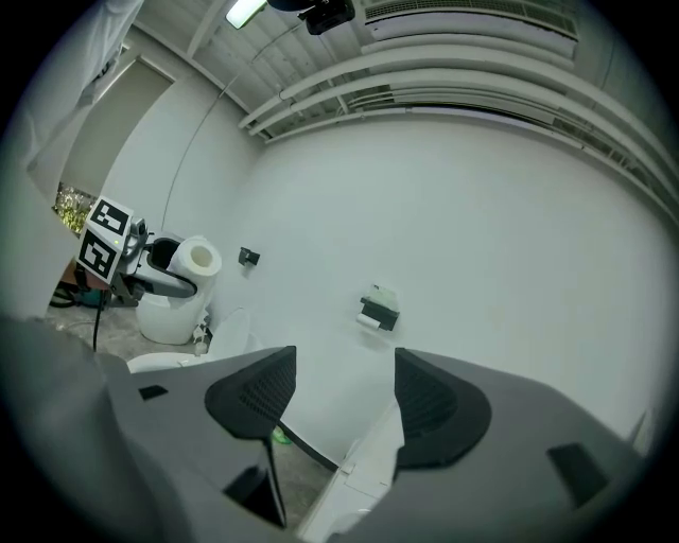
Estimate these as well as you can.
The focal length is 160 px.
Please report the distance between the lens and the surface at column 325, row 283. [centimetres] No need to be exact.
around 91 centimetres
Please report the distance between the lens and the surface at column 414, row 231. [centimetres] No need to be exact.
around 74 centimetres
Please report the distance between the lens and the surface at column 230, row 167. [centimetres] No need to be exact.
around 173 centimetres
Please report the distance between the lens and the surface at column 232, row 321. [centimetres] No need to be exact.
around 76 centimetres
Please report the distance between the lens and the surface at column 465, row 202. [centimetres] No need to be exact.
around 65 centimetres
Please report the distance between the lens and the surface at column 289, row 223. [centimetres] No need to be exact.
around 119 centimetres
